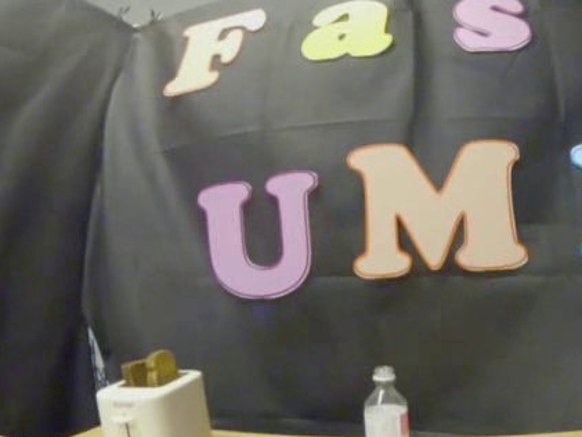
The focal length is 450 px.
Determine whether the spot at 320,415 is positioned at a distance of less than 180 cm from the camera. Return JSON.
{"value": true}

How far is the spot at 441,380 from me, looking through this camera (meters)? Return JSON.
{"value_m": 0.861}

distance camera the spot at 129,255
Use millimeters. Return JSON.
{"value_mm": 1125}

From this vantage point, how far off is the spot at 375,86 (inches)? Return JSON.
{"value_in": 41.3}

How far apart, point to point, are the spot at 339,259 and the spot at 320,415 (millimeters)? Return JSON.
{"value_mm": 413}

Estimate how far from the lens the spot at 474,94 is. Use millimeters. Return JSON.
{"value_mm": 971}

